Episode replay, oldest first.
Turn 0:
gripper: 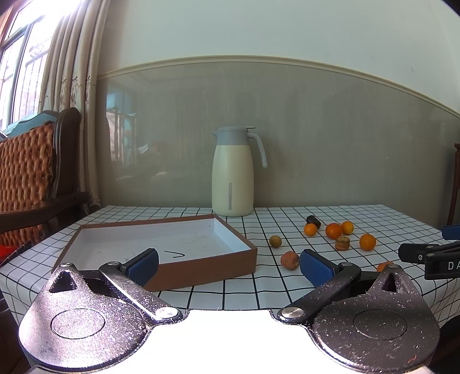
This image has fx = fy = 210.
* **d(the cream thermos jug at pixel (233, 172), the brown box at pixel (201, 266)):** 14.5 inches
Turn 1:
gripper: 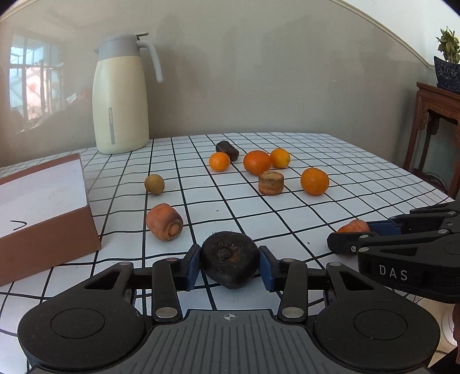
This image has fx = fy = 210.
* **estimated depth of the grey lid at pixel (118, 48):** 12.7 inches
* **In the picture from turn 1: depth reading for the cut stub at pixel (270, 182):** 10.4 inches
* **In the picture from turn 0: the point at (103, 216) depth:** 24.3 inches
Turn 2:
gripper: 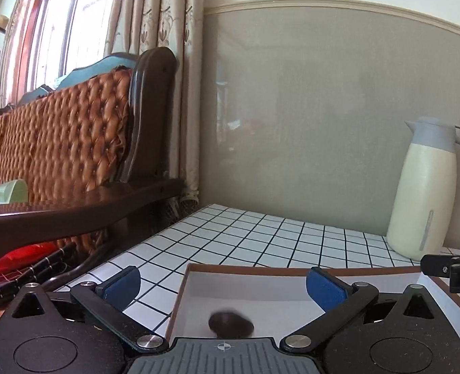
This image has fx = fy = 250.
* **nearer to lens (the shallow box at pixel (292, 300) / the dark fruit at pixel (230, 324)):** The dark fruit
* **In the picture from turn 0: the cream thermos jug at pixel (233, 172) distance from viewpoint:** 24.7 inches
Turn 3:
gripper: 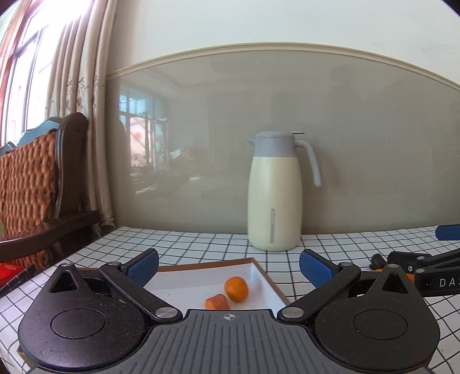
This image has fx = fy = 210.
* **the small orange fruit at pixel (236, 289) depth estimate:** 11.7 inches
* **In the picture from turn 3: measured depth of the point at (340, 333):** 1.9 inches
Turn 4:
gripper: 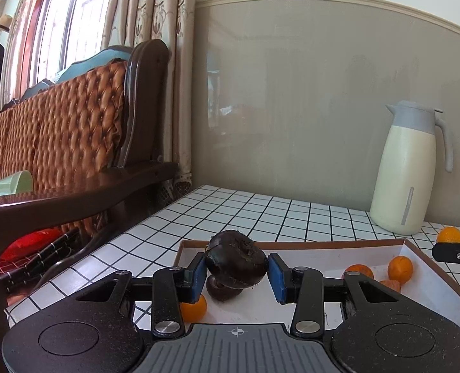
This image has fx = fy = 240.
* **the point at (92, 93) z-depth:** 21.2 inches
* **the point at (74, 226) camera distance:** 21.5 inches
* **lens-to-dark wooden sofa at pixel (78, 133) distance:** 21.6 inches
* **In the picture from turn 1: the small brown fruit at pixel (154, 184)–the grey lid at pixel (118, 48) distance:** 13.1 inches
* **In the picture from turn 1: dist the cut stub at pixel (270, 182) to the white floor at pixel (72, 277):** 9.4 inches
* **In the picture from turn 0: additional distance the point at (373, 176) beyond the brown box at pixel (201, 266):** 18.0 inches
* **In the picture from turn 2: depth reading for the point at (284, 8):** 20.6 inches
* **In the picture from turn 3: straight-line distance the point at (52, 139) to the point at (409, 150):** 45.6 inches
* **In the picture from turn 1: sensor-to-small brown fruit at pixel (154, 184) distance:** 10.1 inches
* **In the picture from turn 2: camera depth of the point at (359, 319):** 2.7 inches
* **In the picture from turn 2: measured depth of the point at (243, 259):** 14.8 inches
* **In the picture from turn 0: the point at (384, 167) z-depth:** 29.7 inches
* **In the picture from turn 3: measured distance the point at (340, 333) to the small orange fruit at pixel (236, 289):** 10.5 inches
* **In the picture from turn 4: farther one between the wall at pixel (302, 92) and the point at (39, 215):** The wall at pixel (302, 92)
